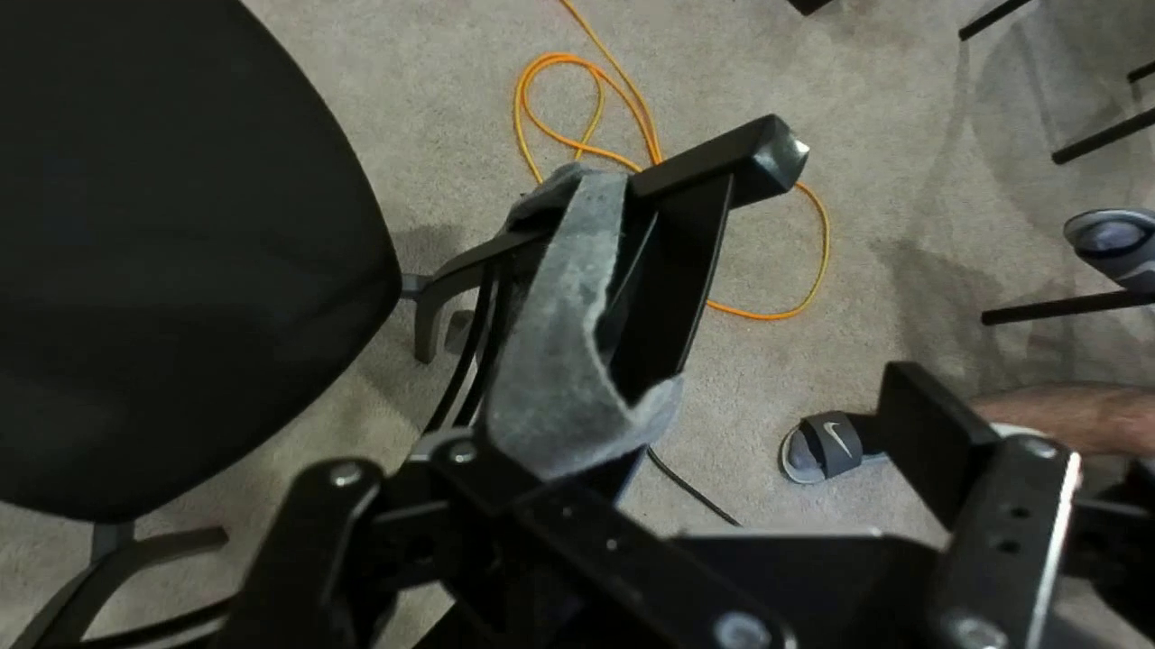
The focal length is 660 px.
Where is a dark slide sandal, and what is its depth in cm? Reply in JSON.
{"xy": [824, 449], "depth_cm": 123.2}
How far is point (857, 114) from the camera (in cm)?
148.0
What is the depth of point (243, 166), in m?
0.599
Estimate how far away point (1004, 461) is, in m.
0.113
